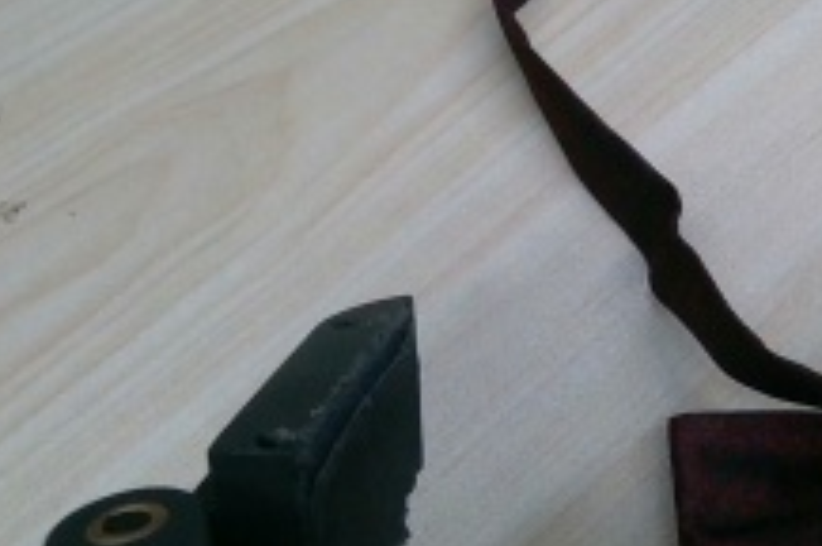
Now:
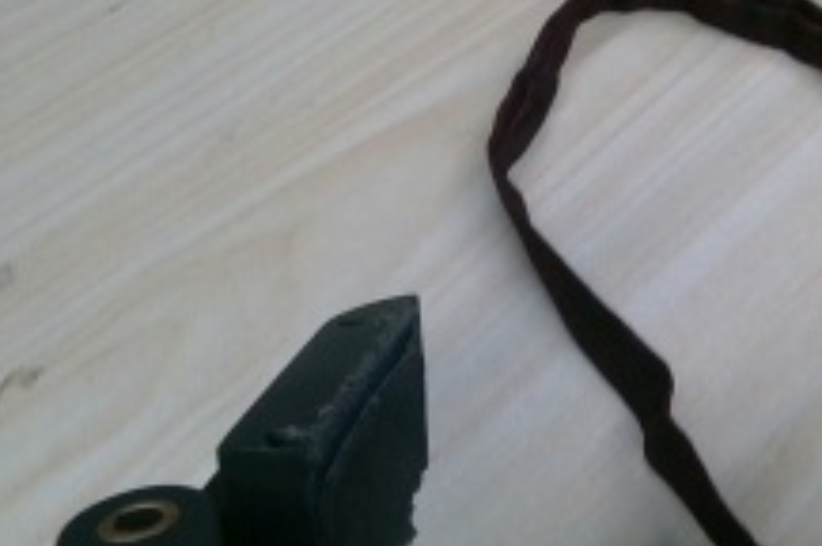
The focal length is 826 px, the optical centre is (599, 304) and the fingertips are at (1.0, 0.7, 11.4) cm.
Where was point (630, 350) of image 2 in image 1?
[637, 180]
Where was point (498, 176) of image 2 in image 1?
[503, 19]
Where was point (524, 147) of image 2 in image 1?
out of view
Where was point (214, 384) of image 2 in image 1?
[200, 219]
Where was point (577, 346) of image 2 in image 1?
[581, 183]
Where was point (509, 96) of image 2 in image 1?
out of view
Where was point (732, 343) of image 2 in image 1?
[747, 180]
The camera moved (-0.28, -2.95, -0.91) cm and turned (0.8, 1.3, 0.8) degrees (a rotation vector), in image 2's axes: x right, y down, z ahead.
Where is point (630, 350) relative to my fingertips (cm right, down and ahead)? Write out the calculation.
Match in image 1: (637, 180)
Lens distortion: small
With the camera's turn undone = (637, 180) rotated by (-0.8, -1.3, -0.8) degrees = (617, 191)
Shift in y = 191 − 350 = -159 px
Pixels from centre = 191 − 304 = -113 px
Depth = (focal length × move down − pixels from centre × move ahead) / shift = (826 × (-2.95) − (-113) × (-0.91)) / (-159) = (-2436.7 − 102.83) / (-159) = -2539.53 / (-159) = 16.0 cm
Right of the camera = (x − centre x) × depth / focal length = (630 − 599) × 16.0 / 826 = 0.6 cm
Down from the camera = (y − centre y) × depth / focal length = (350 − 304) × 16.0 / 826 = 0.9 cm
Offset = (right, down, depth) − fingertips = (0.6, 0.9, 16.0) − (1.0, 0.7, 11.4) = (-0.4, 0.2, 4.6) cm
Between the fingers? no
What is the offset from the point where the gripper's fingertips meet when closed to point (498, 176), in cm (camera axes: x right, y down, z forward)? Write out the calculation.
Match in image 1: (503, 19)
Lens distortion: small
With the camera's turn undone = (503, 19) rotated by (-0.8, -1.3, -0.8) degrees = (481, 33)
Shift in y = 33 − 176 = -143 px
Pixels from centre = 33 − 304 = -271 px
Depth = (focal length × move down − pixels from centre × move ahead) / shift = (826 × (-2.95) − (-271) × (-0.91)) / (-143) = (-2436.7 − 246.61) / (-143) = -2683.31 / (-143) = 18.8 cm
Right of the camera = (x − centre x) × depth / focal length = (498 − 599) × 18.8 / 826 = -2.3 cm
Down from the camera = (y − centre y) × depth / focal length = (176 − 304) × 18.8 / 826 = -2.9 cm
Offset = (right, down, depth) − fingertips = (-2.3, -2.9, 18.8) − (1.0, 0.7, 11.4) = (-3.3, -3.6, 7.4) cm
Between the fingers? no
